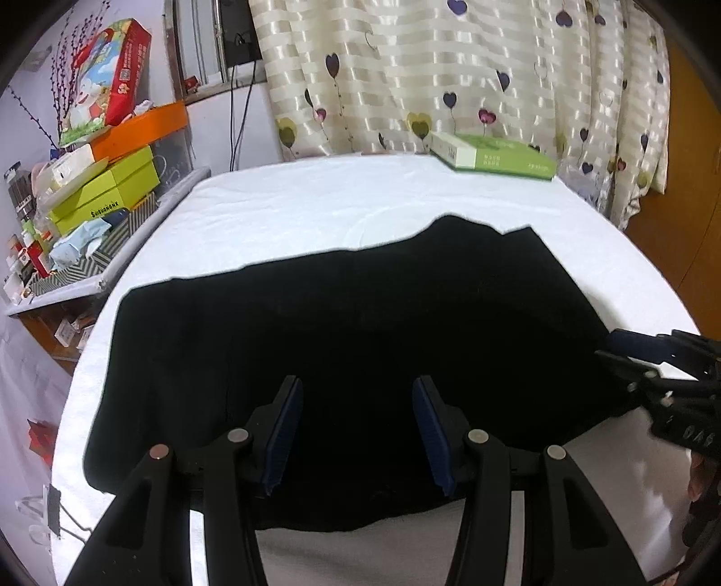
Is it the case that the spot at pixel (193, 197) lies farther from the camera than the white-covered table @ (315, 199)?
Yep.
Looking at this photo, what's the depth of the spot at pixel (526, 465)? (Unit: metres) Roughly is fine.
It's about 0.06 metres away.
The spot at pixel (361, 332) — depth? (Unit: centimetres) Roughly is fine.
Roughly 17 centimetres from the viewpoint.
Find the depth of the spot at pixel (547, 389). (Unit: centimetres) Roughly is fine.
I'd say 13 centimetres.
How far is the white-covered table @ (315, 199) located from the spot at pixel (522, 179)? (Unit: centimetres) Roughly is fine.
38 centimetres
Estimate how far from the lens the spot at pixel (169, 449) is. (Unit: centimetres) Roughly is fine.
The spot at pixel (169, 449) sits about 6 centimetres away.
